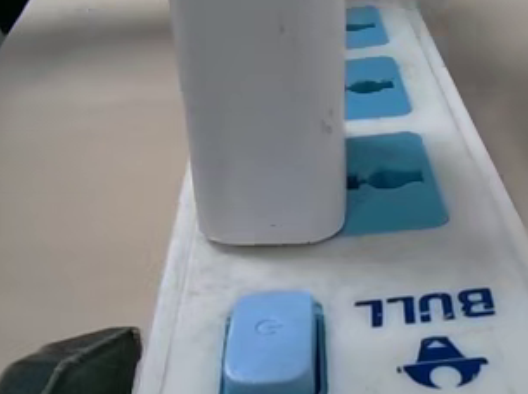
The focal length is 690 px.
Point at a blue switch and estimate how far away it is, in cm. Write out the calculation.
Location: (272, 353)
Edges: (224, 351), (319, 351)
Apparent size = 319 − 224 = 95 px
Physical size ≈ 1.1 cm
Distance from the camera = focal length × physical size ÷ apparent size = 690 × 1.1 ÷ 95 = 8.0 cm
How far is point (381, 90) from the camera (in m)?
0.14
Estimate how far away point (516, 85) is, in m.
0.21
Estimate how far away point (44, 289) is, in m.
0.16
